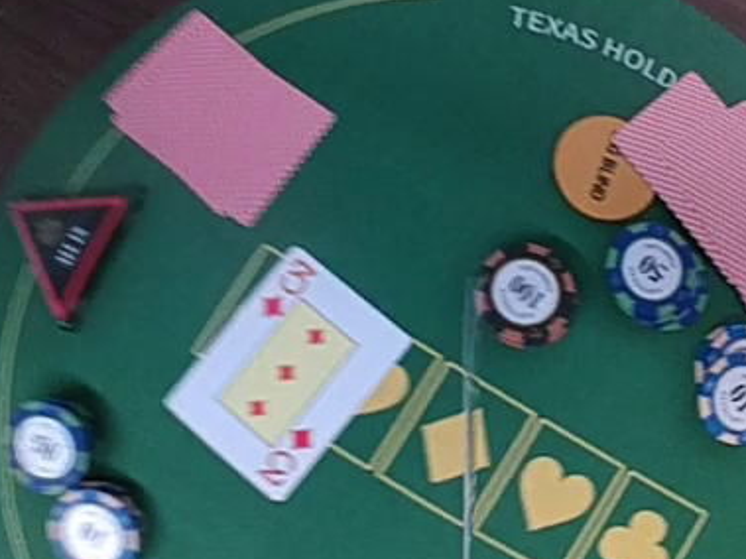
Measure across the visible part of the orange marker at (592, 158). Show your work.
Actual size: about 5.0 cm
Edges: (576, 120), (619, 221)
Size in pixels = sqrt((619 - 576)^2 + (221 - 120)^2) = 110 px
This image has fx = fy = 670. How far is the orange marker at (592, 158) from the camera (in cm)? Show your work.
Depth = focal length * actual size / size in pixels = 670 * 5.0 / 110 = 30.5 cm
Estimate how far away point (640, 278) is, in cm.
27.0
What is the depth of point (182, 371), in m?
0.26
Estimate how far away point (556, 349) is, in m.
0.28
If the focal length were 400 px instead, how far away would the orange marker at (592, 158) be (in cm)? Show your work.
Depth = focal length * actual size / size in pixels = 400 * 5.0 / 110 = 18.2 cm
